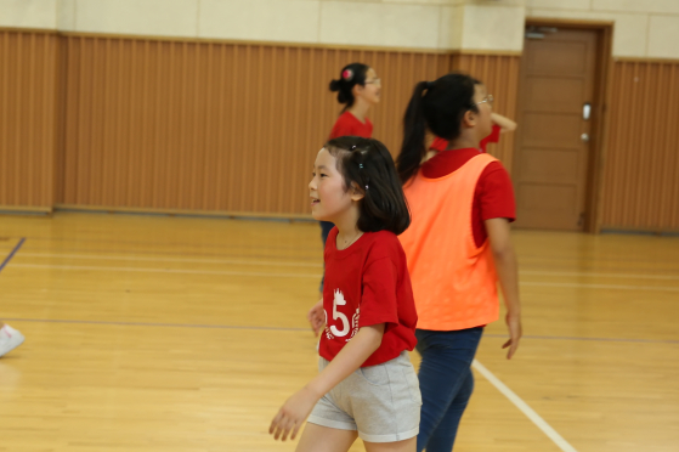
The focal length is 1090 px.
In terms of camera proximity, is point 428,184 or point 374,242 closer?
point 374,242

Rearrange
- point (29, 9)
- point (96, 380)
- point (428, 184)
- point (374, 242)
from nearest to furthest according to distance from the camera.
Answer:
point (374, 242) → point (428, 184) → point (96, 380) → point (29, 9)

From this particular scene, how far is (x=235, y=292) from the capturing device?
7919 millimetres

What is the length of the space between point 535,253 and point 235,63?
406 centimetres

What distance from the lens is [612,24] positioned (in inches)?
507

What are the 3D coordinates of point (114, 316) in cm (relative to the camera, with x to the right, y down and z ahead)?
(-140, 56, 673)

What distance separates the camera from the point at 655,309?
8079 millimetres

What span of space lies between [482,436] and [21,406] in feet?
6.52

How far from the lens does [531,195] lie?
13268 mm

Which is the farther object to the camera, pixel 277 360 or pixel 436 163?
pixel 277 360

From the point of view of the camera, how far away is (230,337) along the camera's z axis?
632 centimetres

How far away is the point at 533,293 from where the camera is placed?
8528 millimetres

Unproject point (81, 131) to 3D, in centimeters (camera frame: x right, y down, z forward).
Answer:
(-294, -107, 1241)

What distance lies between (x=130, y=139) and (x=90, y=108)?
561mm

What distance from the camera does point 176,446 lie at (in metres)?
4.20

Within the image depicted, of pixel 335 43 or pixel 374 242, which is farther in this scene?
pixel 335 43

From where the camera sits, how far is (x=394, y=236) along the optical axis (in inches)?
98.4

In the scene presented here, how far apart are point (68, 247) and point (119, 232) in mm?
1368

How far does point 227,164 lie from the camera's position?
12.7 metres

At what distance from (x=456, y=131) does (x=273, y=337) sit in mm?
3407

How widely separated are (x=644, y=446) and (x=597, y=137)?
8972mm

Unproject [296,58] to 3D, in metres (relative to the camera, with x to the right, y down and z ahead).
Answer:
(-0.49, -1.90, 12.56)

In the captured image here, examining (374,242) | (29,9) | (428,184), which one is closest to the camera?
(374,242)
